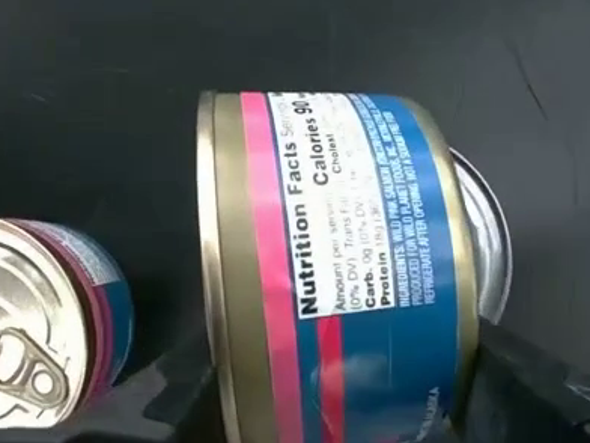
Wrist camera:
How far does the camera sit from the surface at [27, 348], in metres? ~0.162 metres.
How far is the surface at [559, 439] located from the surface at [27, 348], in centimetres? ~16.0 centimetres.
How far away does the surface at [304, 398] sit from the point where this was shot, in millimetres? ~78 millimetres.
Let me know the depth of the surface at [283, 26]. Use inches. ~7.7 inches.
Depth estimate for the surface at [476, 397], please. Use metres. ~0.082 metres.
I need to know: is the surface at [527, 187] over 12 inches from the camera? Nope.
